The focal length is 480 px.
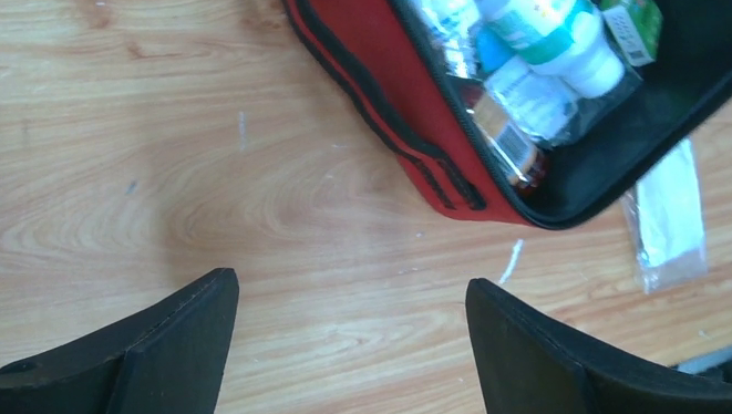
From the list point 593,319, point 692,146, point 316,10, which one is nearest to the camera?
point 316,10

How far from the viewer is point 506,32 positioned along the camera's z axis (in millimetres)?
278

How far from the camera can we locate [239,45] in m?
0.260

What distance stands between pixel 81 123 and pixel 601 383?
25.0 cm

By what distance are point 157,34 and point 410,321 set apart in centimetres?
21.7

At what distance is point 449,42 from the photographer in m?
0.252

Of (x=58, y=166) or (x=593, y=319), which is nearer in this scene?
(x=58, y=166)

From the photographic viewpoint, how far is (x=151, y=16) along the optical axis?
244 millimetres

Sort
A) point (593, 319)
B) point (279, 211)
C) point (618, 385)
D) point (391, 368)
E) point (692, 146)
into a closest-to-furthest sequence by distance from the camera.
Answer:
point (618, 385) → point (279, 211) → point (391, 368) → point (593, 319) → point (692, 146)

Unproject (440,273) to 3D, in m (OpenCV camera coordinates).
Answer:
(0.047, 0.043, 0.307)

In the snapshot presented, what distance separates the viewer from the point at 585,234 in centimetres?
34.9

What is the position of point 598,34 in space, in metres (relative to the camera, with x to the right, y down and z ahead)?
(0.132, -0.098, 0.277)

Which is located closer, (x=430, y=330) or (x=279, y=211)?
(x=279, y=211)

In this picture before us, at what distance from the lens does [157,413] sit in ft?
0.291

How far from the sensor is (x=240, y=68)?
0.260 meters

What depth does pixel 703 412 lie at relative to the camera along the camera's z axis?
0.049 meters

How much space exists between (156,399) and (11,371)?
26mm

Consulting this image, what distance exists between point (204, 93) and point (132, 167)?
2.12 inches

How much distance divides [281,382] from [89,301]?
11.2 centimetres

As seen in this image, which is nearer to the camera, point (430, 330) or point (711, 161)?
point (430, 330)

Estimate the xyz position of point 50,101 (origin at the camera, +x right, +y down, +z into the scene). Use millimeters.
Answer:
(-154, -51, 228)

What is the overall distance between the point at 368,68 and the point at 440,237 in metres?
0.123

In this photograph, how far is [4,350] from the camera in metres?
0.222
